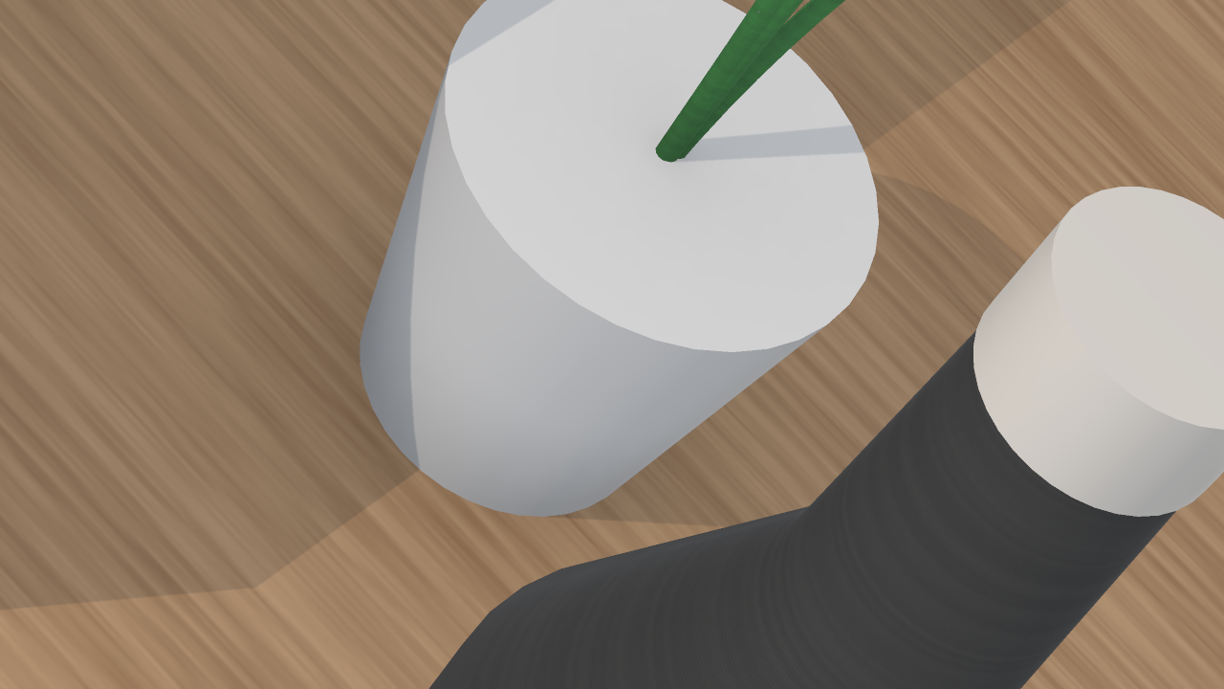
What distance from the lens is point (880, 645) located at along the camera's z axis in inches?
16.70

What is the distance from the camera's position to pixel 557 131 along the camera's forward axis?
68.9 cm

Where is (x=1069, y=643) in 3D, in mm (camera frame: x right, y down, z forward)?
(92, 60, 776)

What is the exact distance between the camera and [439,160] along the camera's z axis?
685mm

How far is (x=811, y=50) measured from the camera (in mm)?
842

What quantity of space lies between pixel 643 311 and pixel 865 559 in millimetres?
255

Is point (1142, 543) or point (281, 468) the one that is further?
point (281, 468)

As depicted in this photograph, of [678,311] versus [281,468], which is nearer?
[678,311]

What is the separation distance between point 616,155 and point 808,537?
26.6 cm

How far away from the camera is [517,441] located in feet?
2.33

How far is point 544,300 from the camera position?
0.67 m

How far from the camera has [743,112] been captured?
2.332ft

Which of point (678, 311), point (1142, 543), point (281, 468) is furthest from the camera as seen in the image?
point (281, 468)

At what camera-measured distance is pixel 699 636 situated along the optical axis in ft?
1.45

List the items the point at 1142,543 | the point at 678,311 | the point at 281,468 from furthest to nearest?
1. the point at 281,468
2. the point at 678,311
3. the point at 1142,543

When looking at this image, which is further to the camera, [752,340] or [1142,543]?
[752,340]

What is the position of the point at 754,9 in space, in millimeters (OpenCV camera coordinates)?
(24, -58, 665)

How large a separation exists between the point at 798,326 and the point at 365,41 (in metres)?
0.15

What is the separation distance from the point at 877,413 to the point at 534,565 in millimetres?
94

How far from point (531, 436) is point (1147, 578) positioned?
0.15m

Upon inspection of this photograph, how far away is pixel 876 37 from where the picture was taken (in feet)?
2.80

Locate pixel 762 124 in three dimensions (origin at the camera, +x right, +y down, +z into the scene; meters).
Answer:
(0.028, -0.040, 0.711)

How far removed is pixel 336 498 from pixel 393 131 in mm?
92
